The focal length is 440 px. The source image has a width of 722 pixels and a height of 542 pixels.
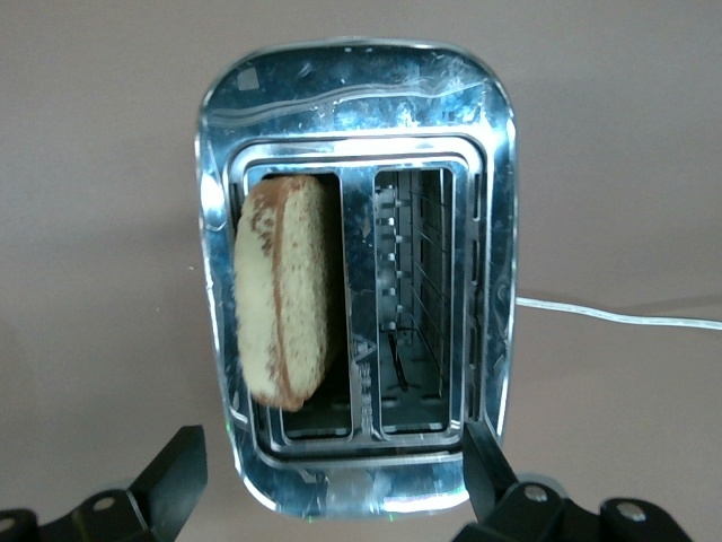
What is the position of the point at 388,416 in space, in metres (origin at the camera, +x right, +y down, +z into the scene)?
(0.014, 0.080, 0.244)

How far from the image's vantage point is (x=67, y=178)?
0.365 m

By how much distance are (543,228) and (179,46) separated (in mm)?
341

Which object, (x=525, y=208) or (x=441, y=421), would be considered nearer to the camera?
(x=441, y=421)

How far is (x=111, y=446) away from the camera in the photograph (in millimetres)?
425

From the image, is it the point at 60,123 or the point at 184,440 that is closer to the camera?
the point at 184,440

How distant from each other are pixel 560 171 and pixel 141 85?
358 millimetres

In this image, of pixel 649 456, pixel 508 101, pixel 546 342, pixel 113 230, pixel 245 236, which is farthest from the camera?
pixel 649 456

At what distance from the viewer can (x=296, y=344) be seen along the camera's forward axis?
187 mm

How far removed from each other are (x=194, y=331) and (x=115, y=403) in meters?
0.109

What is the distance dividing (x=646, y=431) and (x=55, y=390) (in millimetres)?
585

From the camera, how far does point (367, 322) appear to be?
0.702 ft

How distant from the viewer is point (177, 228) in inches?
14.95

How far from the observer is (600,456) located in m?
0.448

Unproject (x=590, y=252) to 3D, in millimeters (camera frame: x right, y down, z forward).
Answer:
(207, -19, 397)

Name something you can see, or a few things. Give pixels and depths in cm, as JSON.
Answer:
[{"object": "toast", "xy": [288, 288], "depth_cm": 17.9}]

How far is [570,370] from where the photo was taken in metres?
0.424

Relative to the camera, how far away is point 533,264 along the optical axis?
1.305 ft
